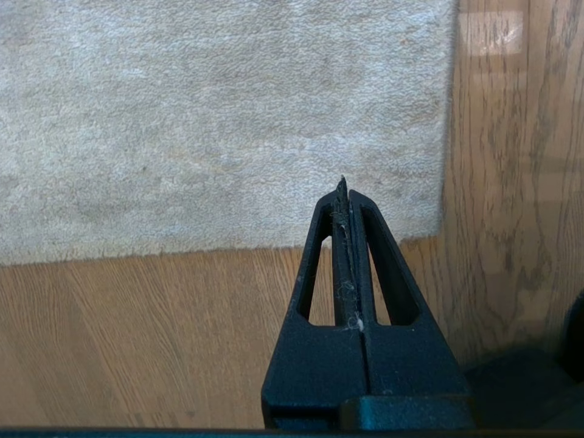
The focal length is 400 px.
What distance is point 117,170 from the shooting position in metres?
0.468

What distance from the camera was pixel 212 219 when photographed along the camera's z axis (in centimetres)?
47.9

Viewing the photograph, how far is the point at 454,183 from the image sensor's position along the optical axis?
449 millimetres

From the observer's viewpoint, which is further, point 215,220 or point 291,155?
point 215,220

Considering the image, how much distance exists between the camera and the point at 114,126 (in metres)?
0.447

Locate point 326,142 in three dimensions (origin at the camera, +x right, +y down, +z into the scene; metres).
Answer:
(0.038, -0.083, 0.428)

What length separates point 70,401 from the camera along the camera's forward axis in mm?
644

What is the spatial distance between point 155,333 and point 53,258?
167 mm

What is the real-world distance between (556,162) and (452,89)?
148 millimetres

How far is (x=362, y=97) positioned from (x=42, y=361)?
0.607 meters

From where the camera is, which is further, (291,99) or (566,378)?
(566,378)

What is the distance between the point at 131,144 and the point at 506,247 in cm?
46.1

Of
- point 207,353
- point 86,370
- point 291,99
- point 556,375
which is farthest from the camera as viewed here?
point 86,370

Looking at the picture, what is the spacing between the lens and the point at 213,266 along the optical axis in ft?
1.693

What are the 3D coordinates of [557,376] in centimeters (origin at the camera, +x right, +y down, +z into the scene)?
(33.2, 19.8, 47.1)

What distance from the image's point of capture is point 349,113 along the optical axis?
414mm

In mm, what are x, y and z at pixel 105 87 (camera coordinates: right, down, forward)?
(-198, -140, 432)

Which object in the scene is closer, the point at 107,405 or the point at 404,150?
the point at 404,150

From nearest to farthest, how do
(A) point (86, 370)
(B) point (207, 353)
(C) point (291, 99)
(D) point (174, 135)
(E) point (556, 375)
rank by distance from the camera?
1. (C) point (291, 99)
2. (D) point (174, 135)
3. (E) point (556, 375)
4. (B) point (207, 353)
5. (A) point (86, 370)

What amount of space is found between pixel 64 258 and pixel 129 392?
0.796 feet

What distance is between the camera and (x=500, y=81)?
40.2 cm

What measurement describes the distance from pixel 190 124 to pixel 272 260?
191 millimetres

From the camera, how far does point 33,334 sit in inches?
23.46
